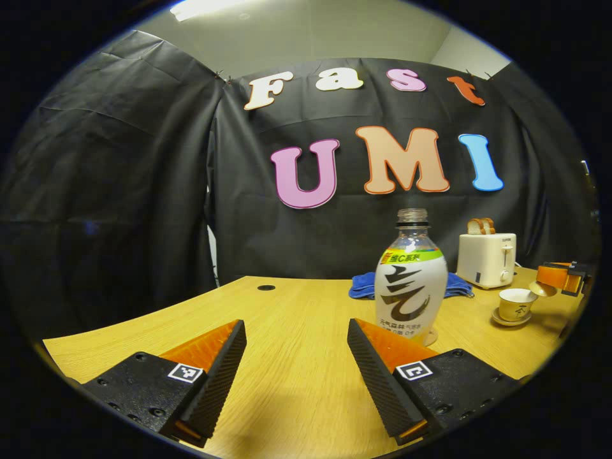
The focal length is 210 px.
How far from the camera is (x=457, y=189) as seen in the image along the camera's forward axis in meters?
0.67

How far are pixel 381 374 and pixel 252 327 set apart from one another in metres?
0.33

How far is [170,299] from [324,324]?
0.66 meters

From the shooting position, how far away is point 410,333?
15.1 cm

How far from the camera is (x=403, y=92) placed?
0.71m

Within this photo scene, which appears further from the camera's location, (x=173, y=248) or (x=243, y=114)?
(x=243, y=114)

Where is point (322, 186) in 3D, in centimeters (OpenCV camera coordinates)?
(6.9, -20.4, 83.2)

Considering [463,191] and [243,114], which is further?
[243,114]

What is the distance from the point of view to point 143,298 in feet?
1.77

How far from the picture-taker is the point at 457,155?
0.66 meters

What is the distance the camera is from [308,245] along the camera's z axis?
2.827 feet

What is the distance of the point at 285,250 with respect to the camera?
87.5 cm

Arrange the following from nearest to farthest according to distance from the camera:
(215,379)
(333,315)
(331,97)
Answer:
1. (215,379)
2. (333,315)
3. (331,97)

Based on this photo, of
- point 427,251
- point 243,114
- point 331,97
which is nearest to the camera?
point 427,251

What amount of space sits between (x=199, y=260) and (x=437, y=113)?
1368mm

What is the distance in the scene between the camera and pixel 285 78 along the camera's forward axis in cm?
89.4

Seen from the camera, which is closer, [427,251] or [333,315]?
[427,251]

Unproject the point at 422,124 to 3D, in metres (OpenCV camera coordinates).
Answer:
(0.532, -0.536, 0.693)

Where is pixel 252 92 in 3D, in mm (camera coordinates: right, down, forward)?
(-313, -949, 940)

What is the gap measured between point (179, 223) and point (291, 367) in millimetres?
767

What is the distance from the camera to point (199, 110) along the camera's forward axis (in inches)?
31.60

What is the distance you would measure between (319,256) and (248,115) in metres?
0.93

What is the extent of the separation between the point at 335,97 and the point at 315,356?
43.31 inches
